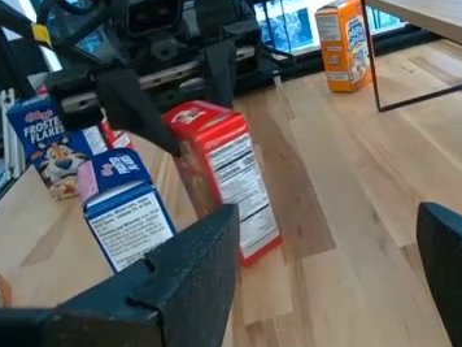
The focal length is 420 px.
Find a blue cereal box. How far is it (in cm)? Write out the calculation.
Position in the image: (125, 212)
Edge pixels: (89, 223), (155, 189)
Size in pixels = sqrt((155 - 89)**2 + (223 - 189)**2) = 74 px
Real size ~ 3.8 cm
Depth = focal length * real size / size in pixels = 420 * 3.8 / 74 = 21.6 cm
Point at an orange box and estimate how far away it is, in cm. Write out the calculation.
Position in the image: (339, 17)
Edge pixels: (337, 0), (353, 91)
Size in pixels = sqrt((353 - 337)**2 + (91 - 0)**2) = 92 px
Real size ~ 12.9 cm
Depth = focal length * real size / size in pixels = 420 * 12.9 / 92 = 58.9 cm
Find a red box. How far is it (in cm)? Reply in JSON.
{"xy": [217, 165], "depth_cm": 29.3}
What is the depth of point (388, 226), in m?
0.347
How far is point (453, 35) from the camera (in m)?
0.296
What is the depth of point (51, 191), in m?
0.519
